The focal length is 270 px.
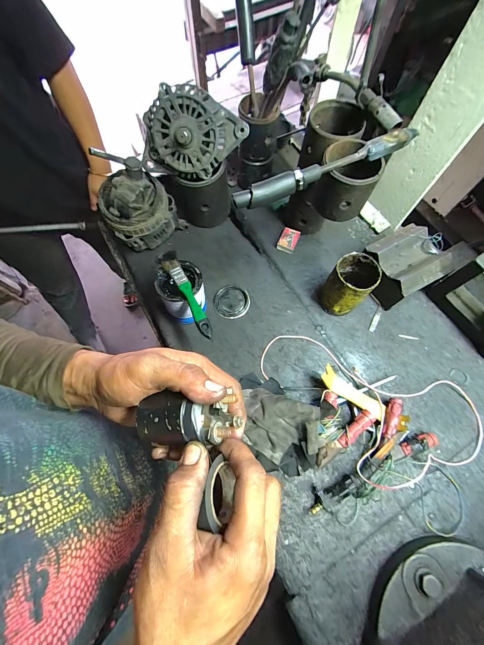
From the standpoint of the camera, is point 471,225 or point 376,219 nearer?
point 376,219

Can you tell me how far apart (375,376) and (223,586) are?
44.5cm

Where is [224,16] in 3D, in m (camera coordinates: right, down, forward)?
(-0.116, -2.032, 1.789)

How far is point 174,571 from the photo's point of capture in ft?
0.515

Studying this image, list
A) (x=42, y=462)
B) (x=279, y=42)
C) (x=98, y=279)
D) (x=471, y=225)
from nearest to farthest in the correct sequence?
(x=42, y=462), (x=279, y=42), (x=471, y=225), (x=98, y=279)

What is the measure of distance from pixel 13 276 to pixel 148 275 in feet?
4.425

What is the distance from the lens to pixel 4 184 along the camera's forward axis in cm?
70.0

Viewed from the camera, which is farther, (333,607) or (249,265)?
(249,265)

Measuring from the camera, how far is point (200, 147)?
1.559 ft

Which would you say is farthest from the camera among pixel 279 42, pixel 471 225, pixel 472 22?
pixel 471 225

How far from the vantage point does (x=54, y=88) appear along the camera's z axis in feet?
2.044

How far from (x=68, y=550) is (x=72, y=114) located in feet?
2.965

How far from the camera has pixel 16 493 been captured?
0.605ft

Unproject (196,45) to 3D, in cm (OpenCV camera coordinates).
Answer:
(-34.0, -208.0, 202.4)

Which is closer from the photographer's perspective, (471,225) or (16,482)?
(16,482)

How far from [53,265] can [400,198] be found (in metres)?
1.160

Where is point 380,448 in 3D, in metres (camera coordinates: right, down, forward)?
(0.226, 0.205, 0.439)

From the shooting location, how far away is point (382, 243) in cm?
51.6

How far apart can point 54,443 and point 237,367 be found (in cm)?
33.6

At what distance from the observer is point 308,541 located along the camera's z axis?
0.421 meters

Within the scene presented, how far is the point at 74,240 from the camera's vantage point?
156.2 cm

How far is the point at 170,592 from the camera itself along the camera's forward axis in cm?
15.3

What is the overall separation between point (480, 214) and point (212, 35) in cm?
214.8
